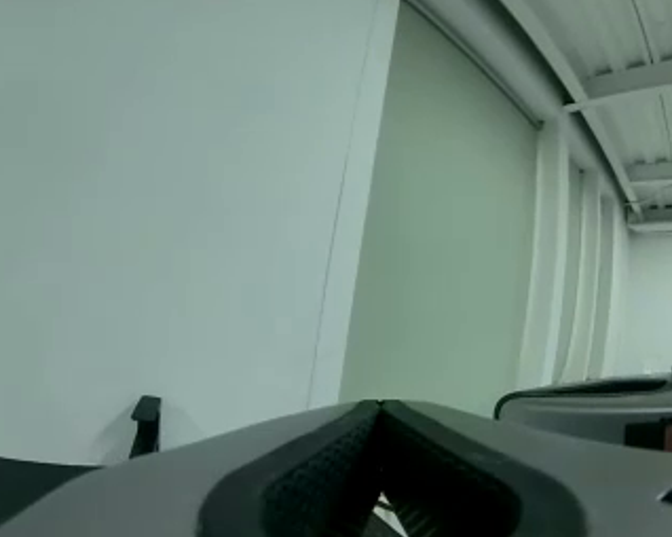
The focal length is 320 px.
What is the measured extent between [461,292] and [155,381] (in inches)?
52.18

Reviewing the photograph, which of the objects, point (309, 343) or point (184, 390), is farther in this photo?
point (309, 343)

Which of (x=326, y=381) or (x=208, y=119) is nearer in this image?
(x=208, y=119)

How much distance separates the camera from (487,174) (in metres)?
1.61

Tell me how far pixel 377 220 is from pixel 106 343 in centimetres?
91.1

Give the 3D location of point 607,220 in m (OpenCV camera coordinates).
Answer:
(3.119, -0.521, 2.883)

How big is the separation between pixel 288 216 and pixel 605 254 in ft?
12.47

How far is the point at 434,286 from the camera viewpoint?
53.90 inches

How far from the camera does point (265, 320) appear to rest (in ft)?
2.56

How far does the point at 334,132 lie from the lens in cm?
85.9

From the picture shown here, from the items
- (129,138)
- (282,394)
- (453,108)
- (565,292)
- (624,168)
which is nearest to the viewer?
(129,138)

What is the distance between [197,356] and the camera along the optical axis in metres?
0.69

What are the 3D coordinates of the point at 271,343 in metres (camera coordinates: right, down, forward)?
(-0.162, 0.187, 0.791)

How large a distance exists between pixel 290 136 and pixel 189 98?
0.26m

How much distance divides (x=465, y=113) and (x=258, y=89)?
1230mm

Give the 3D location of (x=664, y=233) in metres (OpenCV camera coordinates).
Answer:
(4.881, -0.458, 3.301)

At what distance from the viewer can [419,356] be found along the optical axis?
52.20 inches

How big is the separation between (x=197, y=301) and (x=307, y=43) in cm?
74.8

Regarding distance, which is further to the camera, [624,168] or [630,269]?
[630,269]

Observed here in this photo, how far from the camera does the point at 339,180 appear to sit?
34.39 inches

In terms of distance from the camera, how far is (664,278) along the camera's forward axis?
3.24 metres

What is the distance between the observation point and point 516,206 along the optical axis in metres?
1.82

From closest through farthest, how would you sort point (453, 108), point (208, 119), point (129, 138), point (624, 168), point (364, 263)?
point (129, 138) < point (208, 119) < point (364, 263) < point (453, 108) < point (624, 168)
